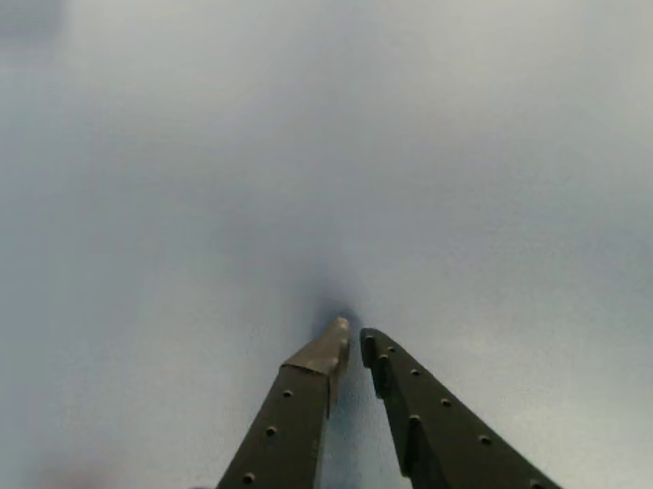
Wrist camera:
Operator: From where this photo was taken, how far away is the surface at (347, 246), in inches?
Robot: Close to 5.7 inches.
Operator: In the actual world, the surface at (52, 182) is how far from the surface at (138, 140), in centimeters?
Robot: Approximately 2.5 centimeters.
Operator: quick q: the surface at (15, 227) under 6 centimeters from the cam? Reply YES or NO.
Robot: NO.
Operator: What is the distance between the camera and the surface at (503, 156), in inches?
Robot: Roughly 5.9 inches from the viewpoint.
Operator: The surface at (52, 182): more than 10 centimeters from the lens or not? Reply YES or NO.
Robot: YES.
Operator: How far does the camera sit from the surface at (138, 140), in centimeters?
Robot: Roughly 14.5 centimeters from the viewpoint.
